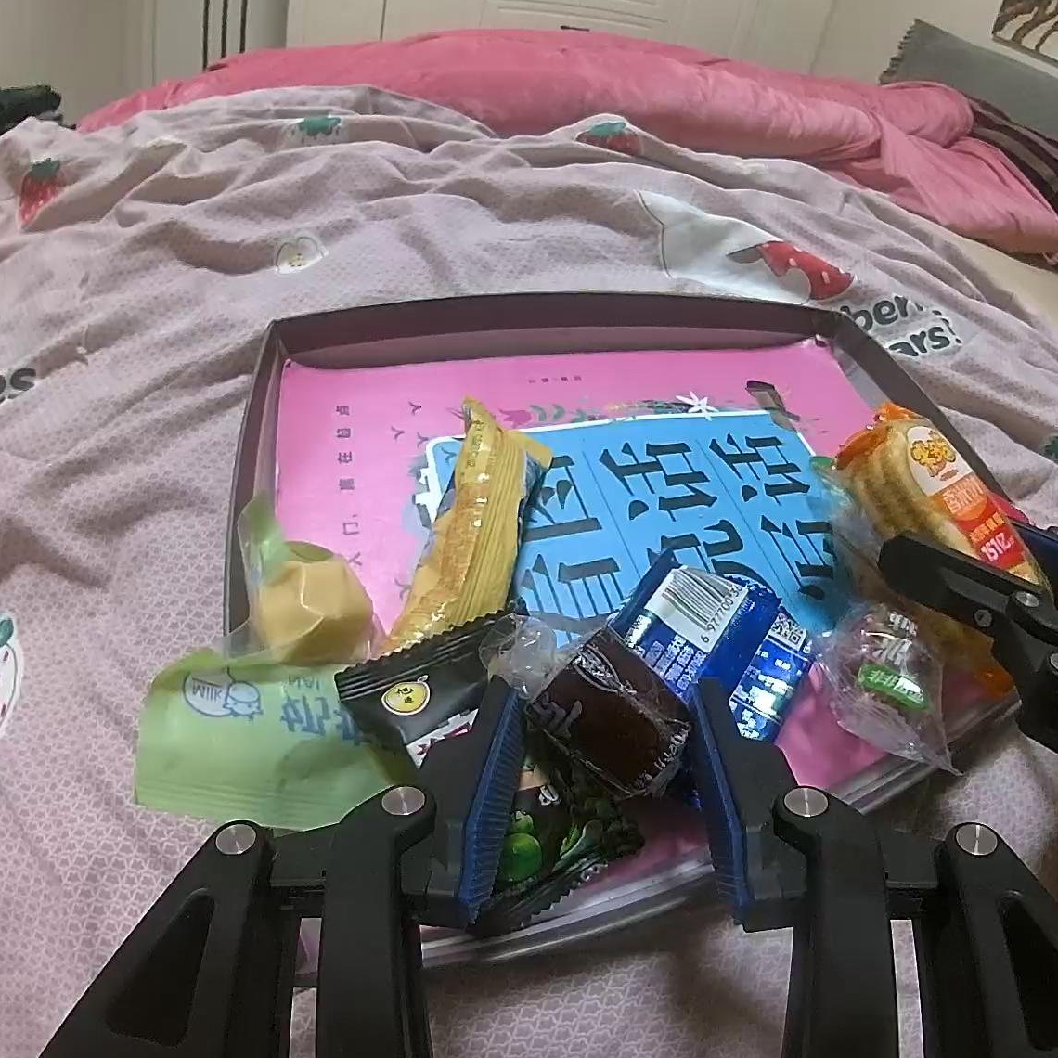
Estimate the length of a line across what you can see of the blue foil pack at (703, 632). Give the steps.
Actual size ≈ 5.1 cm
Endpoints: (634, 593), (796, 685)
Size in pixels = √((796 − 634)² + (685 − 593)²) = 186 px
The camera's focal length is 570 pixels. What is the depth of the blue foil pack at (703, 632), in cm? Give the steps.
Distance from the camera = focal length × actual size ÷ size in pixels = 570 × 5.1 ÷ 186 = 15.6 cm
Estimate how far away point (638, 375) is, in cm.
25.8
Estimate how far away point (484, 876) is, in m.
0.07
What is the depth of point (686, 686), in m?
0.14
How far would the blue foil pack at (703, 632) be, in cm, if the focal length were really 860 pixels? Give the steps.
Distance from the camera = focal length × actual size ÷ size in pixels = 860 × 5.1 ÷ 186 = 23.6 cm
